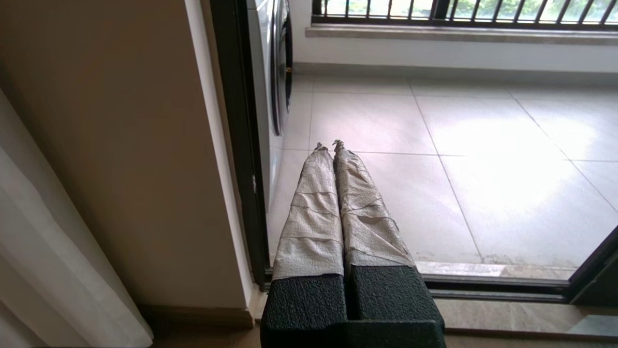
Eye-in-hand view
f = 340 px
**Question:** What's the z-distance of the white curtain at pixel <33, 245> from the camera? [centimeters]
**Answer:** approximately 38.7 centimetres

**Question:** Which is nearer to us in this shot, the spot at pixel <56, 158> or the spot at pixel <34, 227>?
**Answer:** the spot at pixel <34, 227>

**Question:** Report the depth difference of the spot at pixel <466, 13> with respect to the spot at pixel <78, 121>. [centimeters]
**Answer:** approximately 169.8 centimetres

